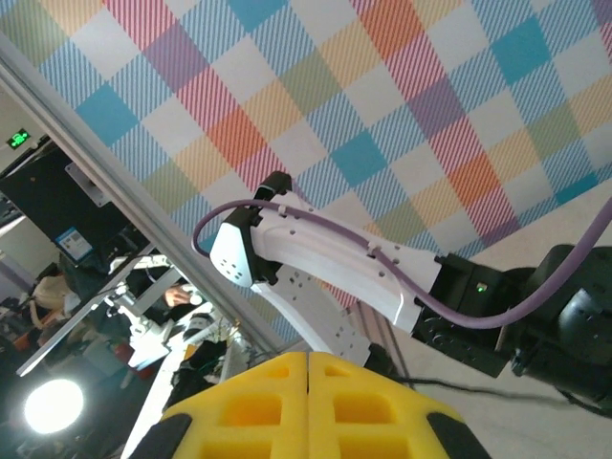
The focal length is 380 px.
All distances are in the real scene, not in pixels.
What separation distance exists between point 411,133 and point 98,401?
3718mm

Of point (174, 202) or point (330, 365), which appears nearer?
point (330, 365)

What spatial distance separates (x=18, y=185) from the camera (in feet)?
2.52

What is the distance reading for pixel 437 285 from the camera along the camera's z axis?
323 mm

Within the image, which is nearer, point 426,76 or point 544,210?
point 426,76

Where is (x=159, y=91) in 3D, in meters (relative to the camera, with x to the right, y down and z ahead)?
(-0.264, -0.259, 0.693)

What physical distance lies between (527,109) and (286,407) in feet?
2.74

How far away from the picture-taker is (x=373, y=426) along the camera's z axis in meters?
0.06

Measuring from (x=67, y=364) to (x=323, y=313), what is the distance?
12.845ft

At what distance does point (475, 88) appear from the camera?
0.70 m

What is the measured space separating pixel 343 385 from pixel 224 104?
704 mm

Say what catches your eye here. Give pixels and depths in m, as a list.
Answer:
- small green sign [17, 141]: 4.343 m
- blue-and-white card [73, 242]: 0.836 m

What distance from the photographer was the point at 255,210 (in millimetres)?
384

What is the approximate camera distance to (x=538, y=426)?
466 mm

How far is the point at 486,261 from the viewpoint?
29.23 inches

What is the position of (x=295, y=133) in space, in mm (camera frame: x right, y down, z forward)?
(-11, -189, 730)

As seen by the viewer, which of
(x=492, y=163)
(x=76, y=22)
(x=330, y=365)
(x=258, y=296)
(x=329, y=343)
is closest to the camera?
(x=330, y=365)

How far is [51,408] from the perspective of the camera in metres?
1.04
